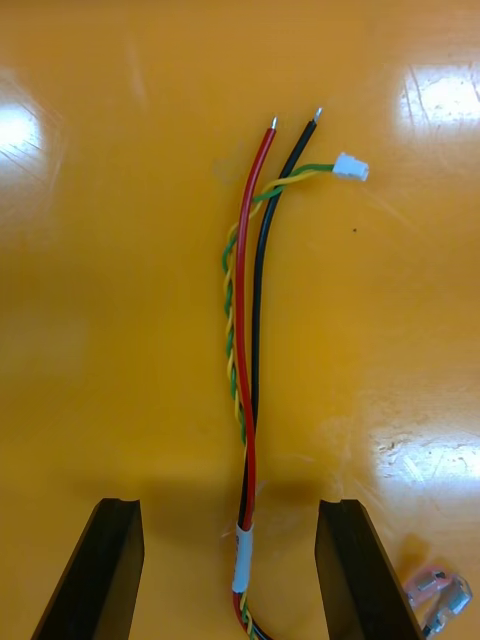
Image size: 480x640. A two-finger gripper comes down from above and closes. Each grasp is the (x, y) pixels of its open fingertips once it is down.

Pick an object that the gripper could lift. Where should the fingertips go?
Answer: [[302, 101], [376, 214]]

